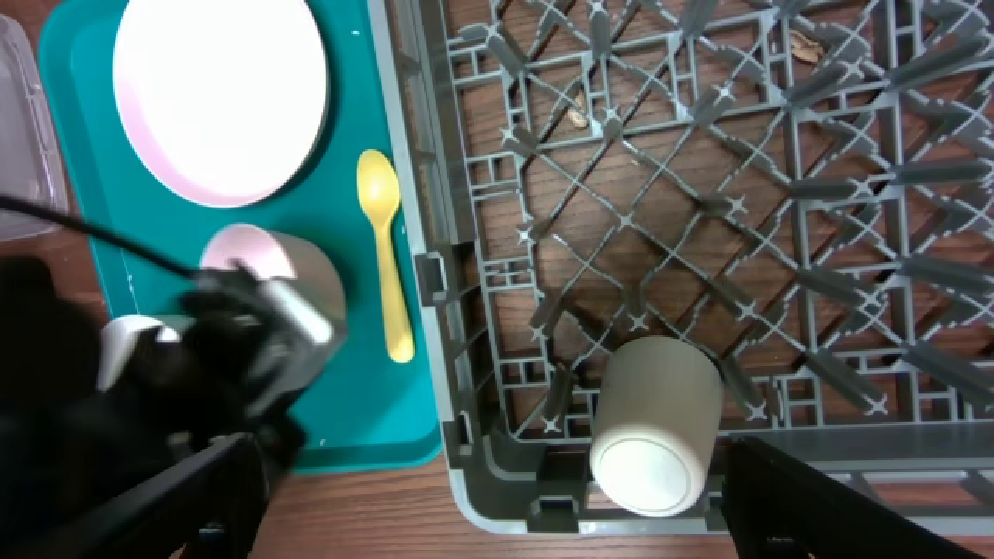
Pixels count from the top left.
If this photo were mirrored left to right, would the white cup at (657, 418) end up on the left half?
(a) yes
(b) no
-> a
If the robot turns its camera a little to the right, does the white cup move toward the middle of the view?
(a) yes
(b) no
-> a
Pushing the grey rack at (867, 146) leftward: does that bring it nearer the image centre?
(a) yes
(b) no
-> a
